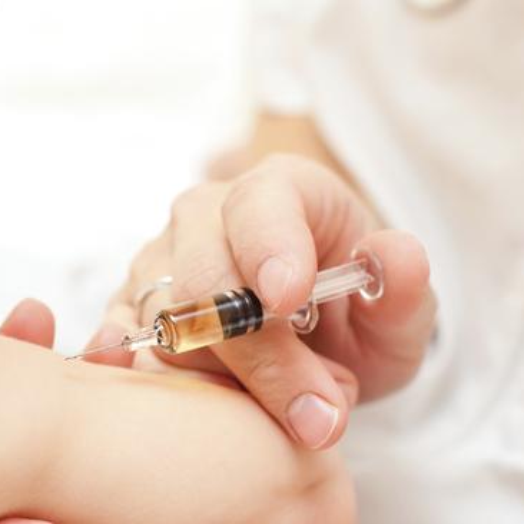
Input: Calculate the distance from the syringe needle at (126, 342) to the syringe at (248, 312). Use a full sentence.
Output: The straight-line distance between the syringe needle at (126, 342) and the syringe at (248, 312) is 0.032 m.
Input: What is the distance between the camera and the syringe at (248, 312)? Use a full sentence.
Output: The image puts the syringe at (248, 312) at a depth of 0.346 m.
Input: What distance is there between point (514, 417) and the syringe barrel at (208, 321)? Use a full sentence.
Output: The distance separating point (514, 417) and the syringe barrel at (208, 321) is roughly 0.141 m.
Input: How far would I have to move to get from point (517, 224) to point (33, 397) in a straight line? Use a full sentence.
Output: The Euclidean distance from point (517, 224) to point (33, 397) measures 0.201 m.
Input: Tell me how far into the scene the syringe needle at (126, 342) sits, measured from the camera. Use a full sentence.
Output: The syringe needle at (126, 342) appears at a camera distance of 0.353 m.
Input: Farther one, point (33, 397) or point (514, 417)? Use a full sentence.
Output: Of point (33, 397) and point (514, 417), the more remote from the camera is point (514, 417).
